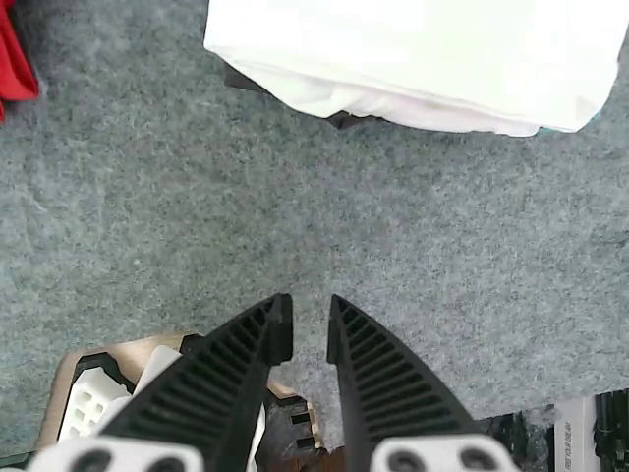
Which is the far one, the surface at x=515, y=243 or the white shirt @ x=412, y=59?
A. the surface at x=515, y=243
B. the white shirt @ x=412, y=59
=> A. the surface at x=515, y=243
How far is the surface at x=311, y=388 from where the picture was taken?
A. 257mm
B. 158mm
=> A. 257mm
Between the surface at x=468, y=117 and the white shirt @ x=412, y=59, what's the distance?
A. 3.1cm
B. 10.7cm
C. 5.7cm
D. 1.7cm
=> A. 3.1cm
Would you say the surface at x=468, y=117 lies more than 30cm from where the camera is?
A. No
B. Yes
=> A. No
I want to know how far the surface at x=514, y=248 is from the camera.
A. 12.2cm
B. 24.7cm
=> B. 24.7cm
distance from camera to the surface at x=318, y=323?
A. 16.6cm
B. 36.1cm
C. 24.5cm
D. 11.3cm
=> C. 24.5cm
